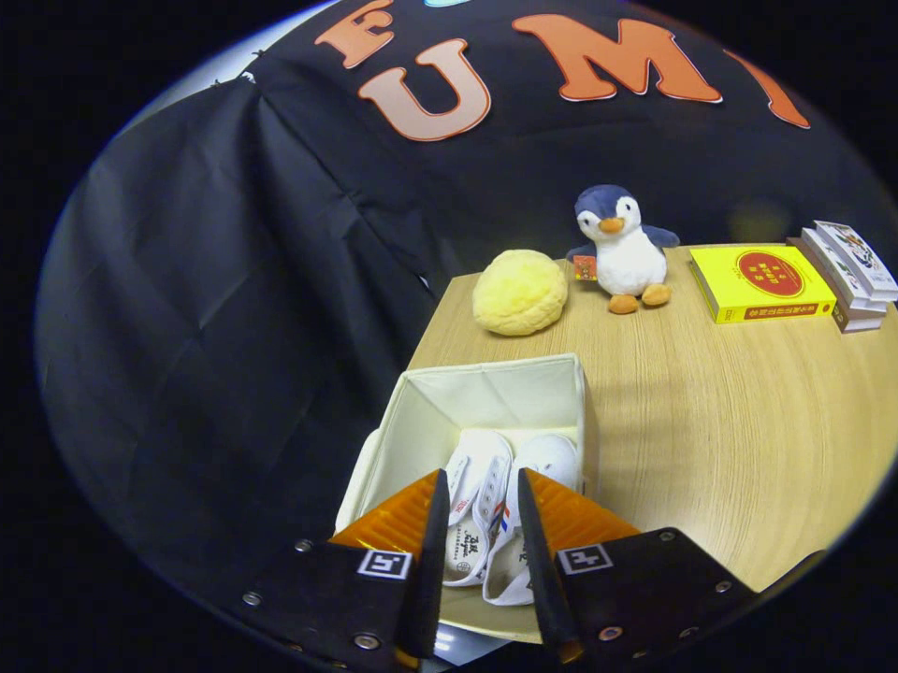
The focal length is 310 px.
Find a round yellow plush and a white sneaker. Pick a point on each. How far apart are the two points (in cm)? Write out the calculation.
Round yellow plush: at (518, 297), depth ≈ 45.1 cm
White sneaker: at (547, 454), depth ≈ 30.1 cm
Gap in the image plane ≈ 21.7 cm
Depth gap = 45.1 - 30.1 = 15.0 cm
Straight-line distance = √(gap in the image plane² + depth gap²) = √(21.7² + 15.0²) = 26.4 cm
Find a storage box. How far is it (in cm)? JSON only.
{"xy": [518, 398], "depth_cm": 30.7}
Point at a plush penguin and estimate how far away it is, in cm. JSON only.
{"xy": [627, 249], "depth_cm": 40.1}
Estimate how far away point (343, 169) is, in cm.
66.8
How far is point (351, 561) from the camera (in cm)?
6.1
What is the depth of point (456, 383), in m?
0.31
